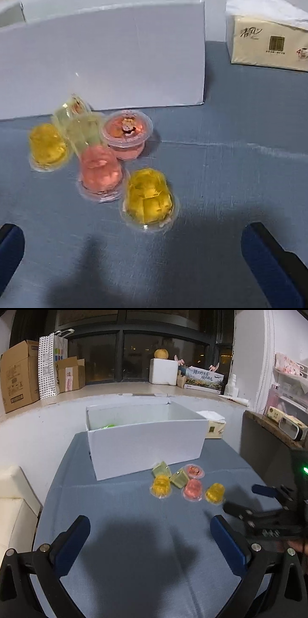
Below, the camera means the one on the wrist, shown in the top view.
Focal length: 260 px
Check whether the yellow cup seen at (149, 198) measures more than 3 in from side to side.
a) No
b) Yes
a)
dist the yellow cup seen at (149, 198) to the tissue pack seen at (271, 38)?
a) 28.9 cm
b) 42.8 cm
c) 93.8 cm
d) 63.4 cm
a)
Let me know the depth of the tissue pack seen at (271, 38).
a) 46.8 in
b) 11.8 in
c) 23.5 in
b)
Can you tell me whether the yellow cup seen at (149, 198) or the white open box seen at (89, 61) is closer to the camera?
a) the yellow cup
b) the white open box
a)
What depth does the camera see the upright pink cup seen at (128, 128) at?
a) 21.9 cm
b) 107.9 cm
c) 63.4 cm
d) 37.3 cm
a)
